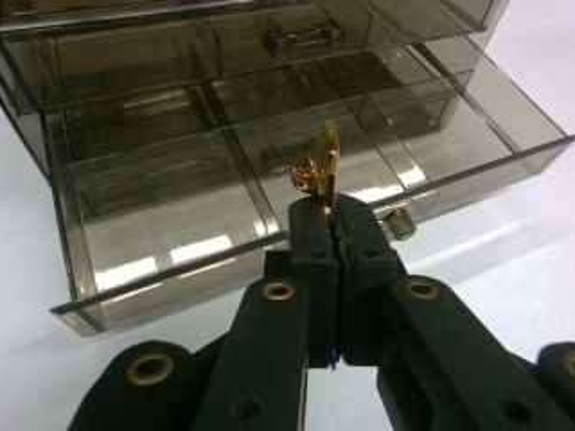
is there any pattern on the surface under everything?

no, it's plain white with no pattern.

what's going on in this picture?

a black gripper is holding a small shiny gold object over an open, see-through smoky plastic drawer with compartments, on a white surface.

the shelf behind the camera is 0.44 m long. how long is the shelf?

0.44 m

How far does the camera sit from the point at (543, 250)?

about 8.5 inches

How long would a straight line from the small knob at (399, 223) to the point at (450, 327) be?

about 3.9 inches

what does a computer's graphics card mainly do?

renders images for the display

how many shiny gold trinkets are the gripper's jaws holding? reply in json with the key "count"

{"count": 1}

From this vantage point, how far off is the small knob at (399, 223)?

about 6.3 inches

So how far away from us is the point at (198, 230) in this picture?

about 8.2 inches

